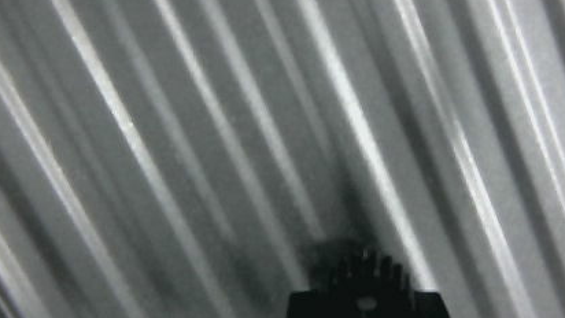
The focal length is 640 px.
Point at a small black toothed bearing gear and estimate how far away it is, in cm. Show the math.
Location: (368, 295)
Edges: (324, 302), (412, 302)
Apparent size = 412 − 324 = 88 px
Actual size ≈ 2.1 cm
Depth = focal length × actual size / apparent size = 640 × 2.1 / 88 = 15.3 cm
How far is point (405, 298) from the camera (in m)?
0.149
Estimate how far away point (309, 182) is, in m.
0.157
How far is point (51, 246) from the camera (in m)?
0.157
